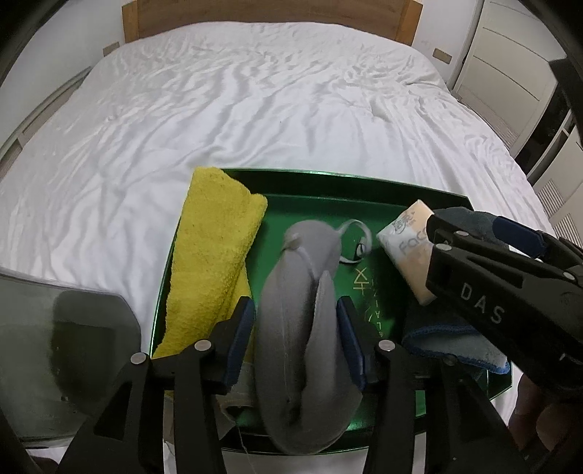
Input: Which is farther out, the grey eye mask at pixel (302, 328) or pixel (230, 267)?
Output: The farther one is pixel (230, 267).
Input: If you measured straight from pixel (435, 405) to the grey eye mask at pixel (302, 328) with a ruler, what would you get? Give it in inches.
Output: Looks like 2.8 inches.
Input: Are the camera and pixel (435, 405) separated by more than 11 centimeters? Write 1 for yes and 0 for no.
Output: 0
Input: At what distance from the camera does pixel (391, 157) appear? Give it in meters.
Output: I'd estimate 0.257 meters.
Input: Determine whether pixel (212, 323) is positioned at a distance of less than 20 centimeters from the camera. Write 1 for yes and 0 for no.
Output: 1
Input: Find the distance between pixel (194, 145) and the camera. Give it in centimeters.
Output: Depth: 22.8 centimeters.
